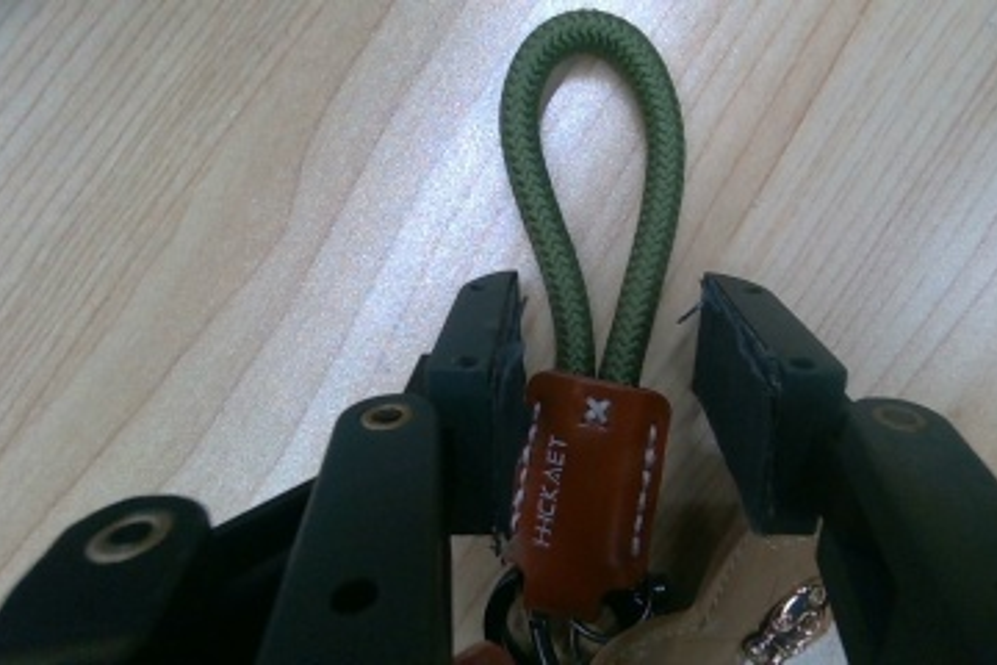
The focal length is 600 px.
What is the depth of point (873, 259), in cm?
11.4
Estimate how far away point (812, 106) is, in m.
0.114
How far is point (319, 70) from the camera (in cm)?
11.1
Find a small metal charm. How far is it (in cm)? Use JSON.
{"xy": [796, 624], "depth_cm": 9.4}
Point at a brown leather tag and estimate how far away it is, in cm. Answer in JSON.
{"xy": [591, 458], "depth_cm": 9.9}
